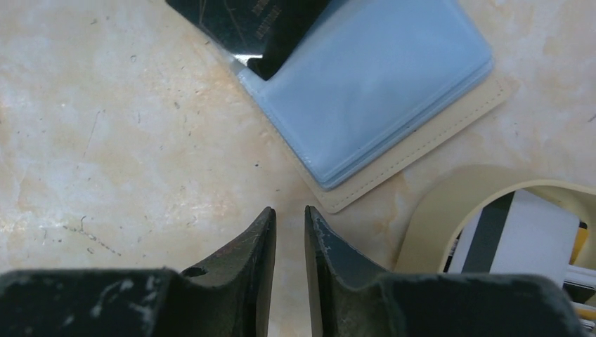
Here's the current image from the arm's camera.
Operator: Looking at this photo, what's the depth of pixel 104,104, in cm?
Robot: Pixel 104,104 sits about 15 centimeters away.
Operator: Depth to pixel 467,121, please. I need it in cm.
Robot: 15 centimeters.
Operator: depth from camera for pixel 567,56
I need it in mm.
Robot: That's 147 millimeters.
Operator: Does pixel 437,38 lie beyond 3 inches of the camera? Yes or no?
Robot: Yes
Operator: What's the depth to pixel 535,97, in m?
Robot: That's 0.15 meters.
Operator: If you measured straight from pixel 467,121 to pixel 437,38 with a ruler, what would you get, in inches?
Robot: 2 inches
